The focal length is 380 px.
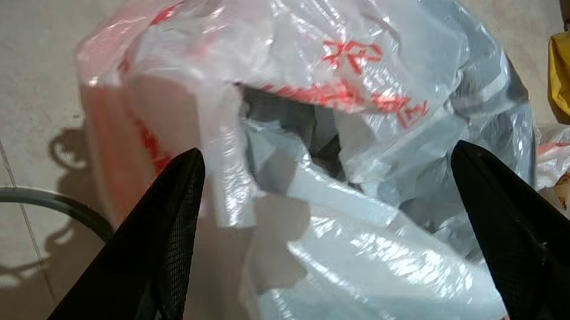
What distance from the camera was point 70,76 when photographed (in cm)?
43.6

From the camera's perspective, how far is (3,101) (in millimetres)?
418

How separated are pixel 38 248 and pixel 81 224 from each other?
0.05 meters

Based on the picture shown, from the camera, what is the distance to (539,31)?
59.8 cm

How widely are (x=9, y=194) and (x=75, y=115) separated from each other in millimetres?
113

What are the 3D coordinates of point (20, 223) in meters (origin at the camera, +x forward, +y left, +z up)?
(0.426, 0.297, -0.071)

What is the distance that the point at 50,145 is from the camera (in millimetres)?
430

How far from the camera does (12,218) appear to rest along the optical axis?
1.391 ft

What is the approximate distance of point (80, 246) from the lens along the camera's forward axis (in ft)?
1.44

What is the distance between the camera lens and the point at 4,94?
418mm

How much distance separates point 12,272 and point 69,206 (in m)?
0.10

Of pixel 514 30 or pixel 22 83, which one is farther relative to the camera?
pixel 514 30

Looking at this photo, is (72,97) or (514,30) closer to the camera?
(72,97)

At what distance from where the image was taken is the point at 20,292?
42.6 cm

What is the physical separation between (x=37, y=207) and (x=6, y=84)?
13.8 centimetres

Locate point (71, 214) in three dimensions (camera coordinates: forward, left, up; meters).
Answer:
(0.437, 0.245, -0.062)

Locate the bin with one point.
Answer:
[294, 119]
